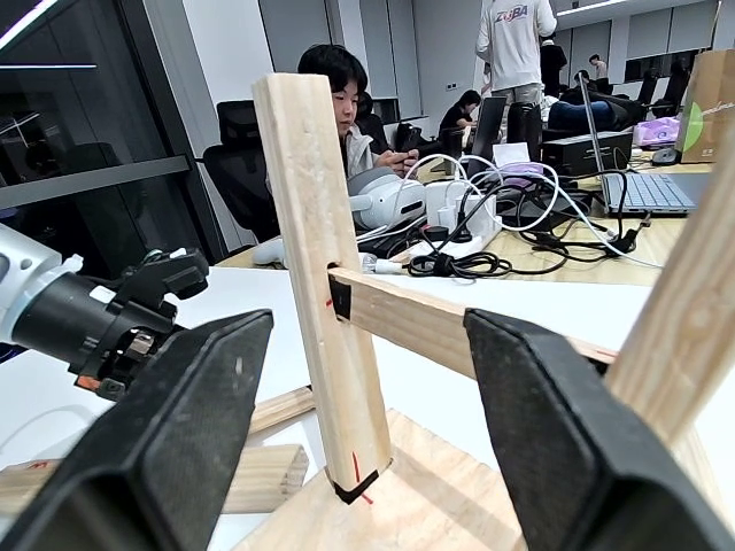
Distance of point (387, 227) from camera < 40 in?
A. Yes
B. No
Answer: A.
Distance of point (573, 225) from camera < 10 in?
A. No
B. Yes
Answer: A.
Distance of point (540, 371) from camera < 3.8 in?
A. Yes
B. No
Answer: A.
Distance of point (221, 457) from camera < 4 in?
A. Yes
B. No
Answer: A.
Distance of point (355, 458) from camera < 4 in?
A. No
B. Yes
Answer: A.
